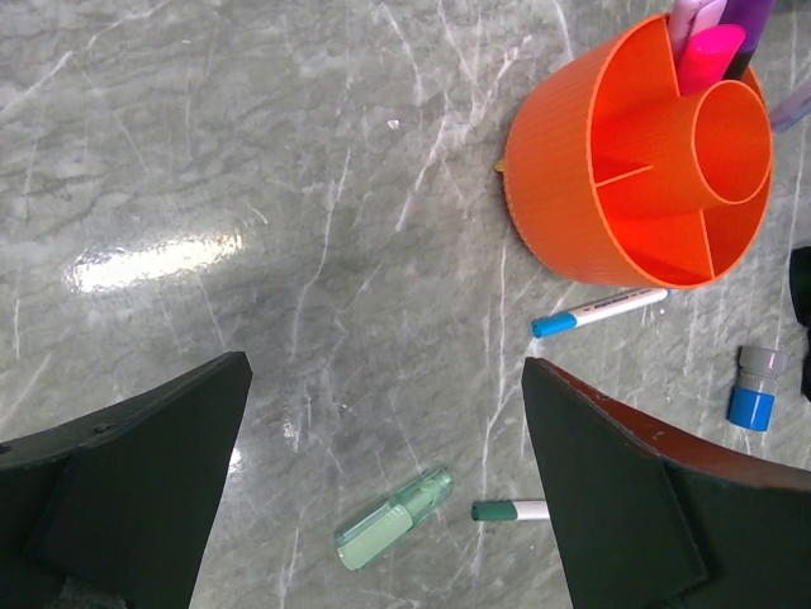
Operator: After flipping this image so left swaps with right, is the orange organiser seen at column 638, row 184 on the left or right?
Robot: left
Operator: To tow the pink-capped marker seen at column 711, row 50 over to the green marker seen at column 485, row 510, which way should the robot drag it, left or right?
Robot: left
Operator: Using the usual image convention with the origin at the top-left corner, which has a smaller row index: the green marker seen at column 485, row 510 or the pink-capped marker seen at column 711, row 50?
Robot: the pink-capped marker
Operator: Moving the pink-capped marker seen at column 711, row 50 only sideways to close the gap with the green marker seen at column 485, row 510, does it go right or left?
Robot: left
